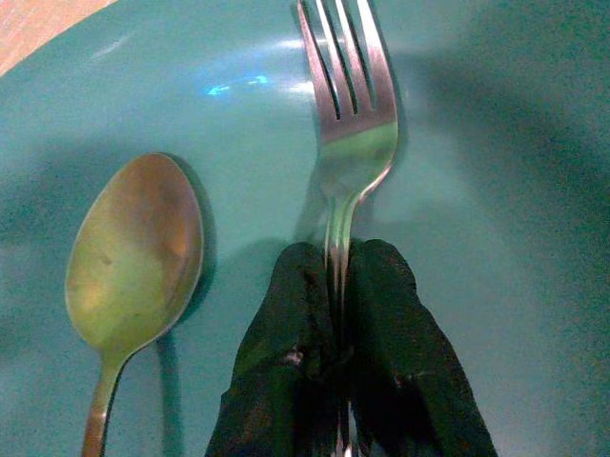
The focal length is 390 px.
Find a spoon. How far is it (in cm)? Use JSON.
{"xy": [134, 268], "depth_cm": 11.1}
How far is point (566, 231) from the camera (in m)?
0.090
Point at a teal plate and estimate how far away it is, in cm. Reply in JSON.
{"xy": [492, 200], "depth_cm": 10.3}
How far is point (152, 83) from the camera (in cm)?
10.9
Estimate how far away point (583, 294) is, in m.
0.086
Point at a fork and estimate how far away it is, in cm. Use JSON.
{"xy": [358, 119], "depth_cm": 10.3}
